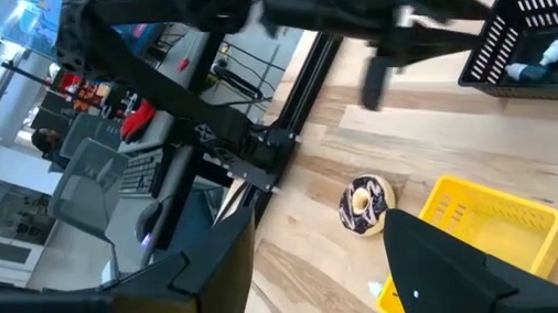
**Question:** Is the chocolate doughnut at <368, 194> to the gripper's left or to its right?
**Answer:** right

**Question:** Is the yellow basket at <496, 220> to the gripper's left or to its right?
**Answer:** right

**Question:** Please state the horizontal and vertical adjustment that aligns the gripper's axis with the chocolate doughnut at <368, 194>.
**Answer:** right by 9.5 cm, then down by 14.9 cm

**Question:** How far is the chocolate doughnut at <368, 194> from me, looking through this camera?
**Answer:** 46.8 cm

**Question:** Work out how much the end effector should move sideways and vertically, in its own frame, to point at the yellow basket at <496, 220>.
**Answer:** right by 20.0 cm, then down by 12.6 cm

